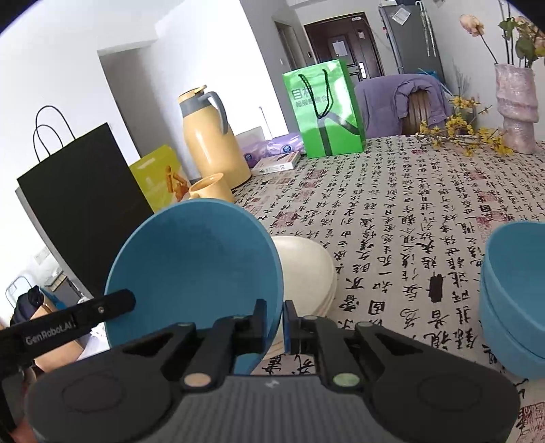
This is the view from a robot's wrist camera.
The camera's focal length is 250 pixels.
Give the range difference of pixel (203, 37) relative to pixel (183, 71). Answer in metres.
-0.404 metres
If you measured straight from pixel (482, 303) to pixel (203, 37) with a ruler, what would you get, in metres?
3.574 metres
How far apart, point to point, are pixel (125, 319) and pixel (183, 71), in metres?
3.679 metres
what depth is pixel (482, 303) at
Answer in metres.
0.150 metres
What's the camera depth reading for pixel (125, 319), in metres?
0.166 metres
